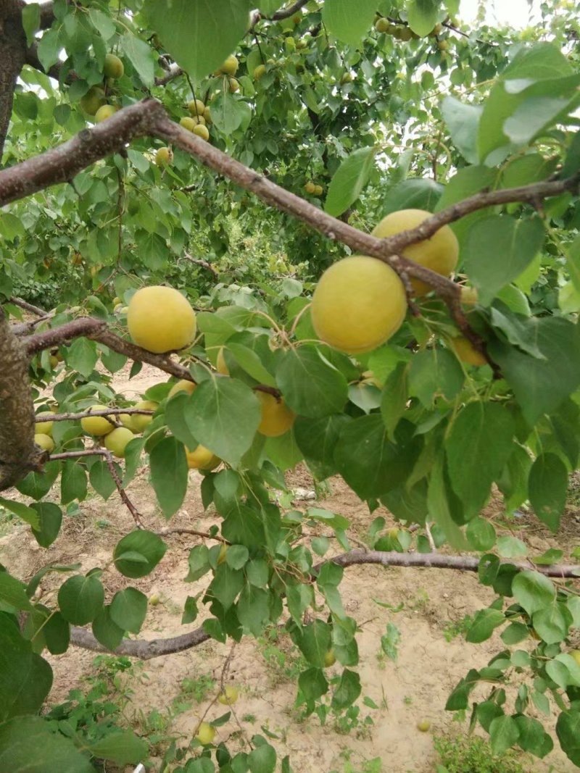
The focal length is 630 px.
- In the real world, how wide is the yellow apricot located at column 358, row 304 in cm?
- Best guess: 4.9 cm.
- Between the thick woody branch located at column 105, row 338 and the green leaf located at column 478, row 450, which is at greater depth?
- The thick woody branch is further.
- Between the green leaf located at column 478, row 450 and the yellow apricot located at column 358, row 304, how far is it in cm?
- Somewhere around 10.5 cm.
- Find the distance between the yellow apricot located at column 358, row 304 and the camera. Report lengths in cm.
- The yellow apricot located at column 358, row 304 sits about 32.5 cm away.
